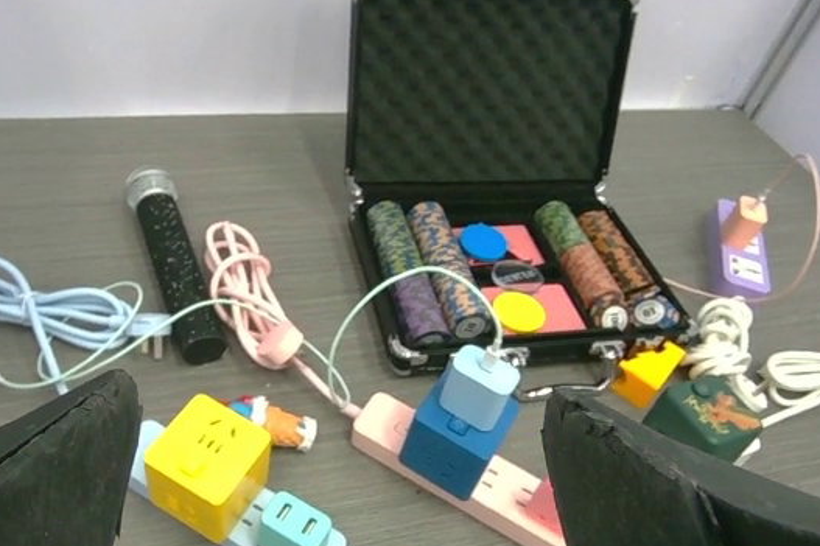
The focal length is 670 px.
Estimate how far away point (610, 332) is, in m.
0.607
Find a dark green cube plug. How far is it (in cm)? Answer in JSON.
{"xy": [697, 413], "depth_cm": 48.6}
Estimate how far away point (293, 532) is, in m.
0.403
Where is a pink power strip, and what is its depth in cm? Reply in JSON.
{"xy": [509, 503], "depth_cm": 48.8}
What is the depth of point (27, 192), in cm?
68.4
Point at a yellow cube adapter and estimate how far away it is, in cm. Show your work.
Position in the image: (207, 459)
Endpoints: (174, 516), (240, 415)
Size in pixels = sqrt((240 - 174)**2 + (516 - 415)**2) = 121 px
Real size ~ 7.6 cm
Distance = focal length * real size / size in pixels = 670 * 7.6 / 121 = 42.1 cm
